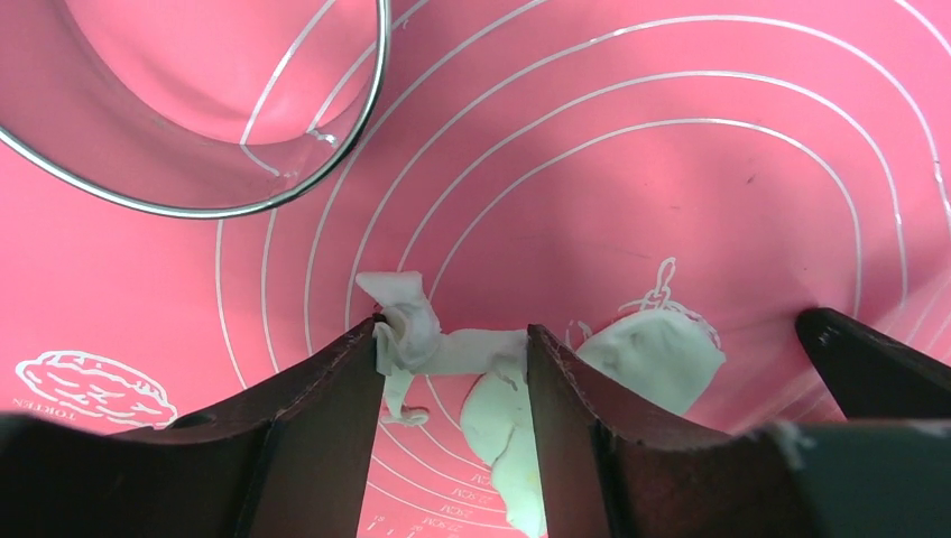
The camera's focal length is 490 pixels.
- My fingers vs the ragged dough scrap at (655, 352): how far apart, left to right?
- right: 67 mm
